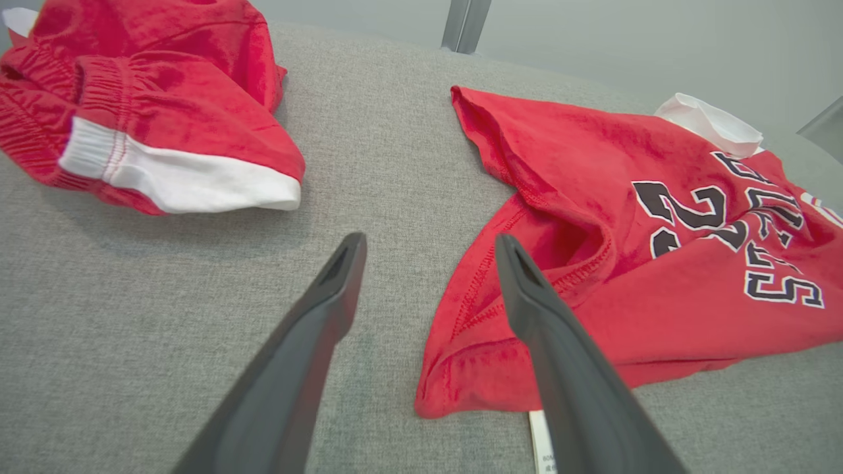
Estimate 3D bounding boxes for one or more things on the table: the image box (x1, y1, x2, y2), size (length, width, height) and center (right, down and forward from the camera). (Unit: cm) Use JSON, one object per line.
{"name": "white strip", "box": [59, 117, 300, 213], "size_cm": [8.4, 2.3, 6.9], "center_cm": [-10.2, -1.7, 15.0]}

